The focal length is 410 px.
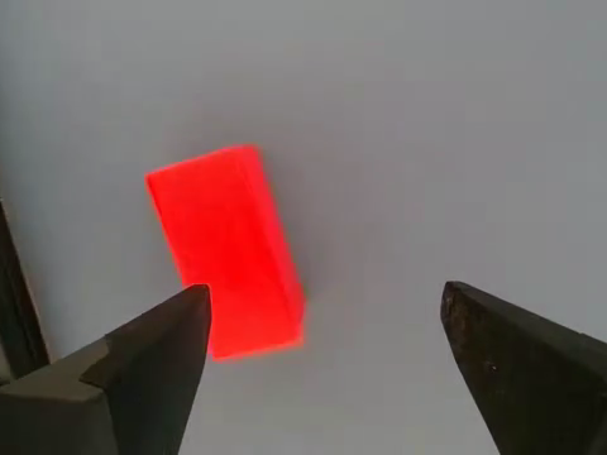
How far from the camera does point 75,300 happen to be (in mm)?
159

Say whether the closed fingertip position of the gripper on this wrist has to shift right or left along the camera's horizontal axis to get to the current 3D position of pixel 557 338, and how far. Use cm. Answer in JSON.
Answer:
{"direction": "right", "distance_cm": 3.8}

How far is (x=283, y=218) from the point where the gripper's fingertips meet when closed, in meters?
0.046

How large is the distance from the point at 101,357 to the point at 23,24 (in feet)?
0.421

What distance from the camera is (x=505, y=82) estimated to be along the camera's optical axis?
0.132 m

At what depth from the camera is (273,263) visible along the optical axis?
12.6 cm

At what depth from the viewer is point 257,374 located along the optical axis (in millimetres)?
164

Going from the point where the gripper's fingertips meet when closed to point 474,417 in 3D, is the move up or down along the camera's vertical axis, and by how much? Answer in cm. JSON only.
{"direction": "down", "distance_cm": 5.6}

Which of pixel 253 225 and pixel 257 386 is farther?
pixel 257 386

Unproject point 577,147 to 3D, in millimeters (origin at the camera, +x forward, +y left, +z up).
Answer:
(136, -89, 26)

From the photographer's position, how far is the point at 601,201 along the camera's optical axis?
0.460ft

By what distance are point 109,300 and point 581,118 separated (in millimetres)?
179

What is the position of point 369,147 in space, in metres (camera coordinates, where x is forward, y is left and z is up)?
(0.139, -0.022, 0.027)

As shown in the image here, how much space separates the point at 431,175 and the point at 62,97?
13.0 centimetres

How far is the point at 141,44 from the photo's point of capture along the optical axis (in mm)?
133

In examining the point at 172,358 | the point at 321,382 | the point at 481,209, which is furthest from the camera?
the point at 321,382

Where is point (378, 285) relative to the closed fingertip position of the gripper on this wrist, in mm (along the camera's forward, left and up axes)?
(42, -22, -1)

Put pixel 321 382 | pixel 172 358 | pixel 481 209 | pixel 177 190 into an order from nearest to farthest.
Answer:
pixel 172 358, pixel 177 190, pixel 481 209, pixel 321 382

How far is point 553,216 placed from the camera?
142 mm

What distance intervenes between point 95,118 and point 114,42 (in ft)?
0.086

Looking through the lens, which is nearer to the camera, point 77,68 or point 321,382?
point 77,68

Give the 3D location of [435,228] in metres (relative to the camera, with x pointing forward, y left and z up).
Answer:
(0.145, -0.046, 0.000)

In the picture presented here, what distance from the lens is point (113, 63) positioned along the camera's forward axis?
13.5 centimetres

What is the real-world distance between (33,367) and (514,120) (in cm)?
19.6

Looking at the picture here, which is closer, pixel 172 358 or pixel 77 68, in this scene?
pixel 172 358

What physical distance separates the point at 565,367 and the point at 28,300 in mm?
177

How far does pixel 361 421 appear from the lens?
168 millimetres
